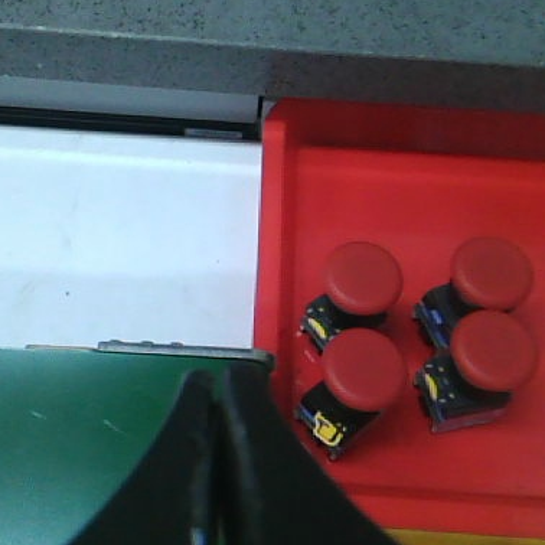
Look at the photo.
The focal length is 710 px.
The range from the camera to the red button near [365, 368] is 31cm.
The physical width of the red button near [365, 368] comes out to 4cm.
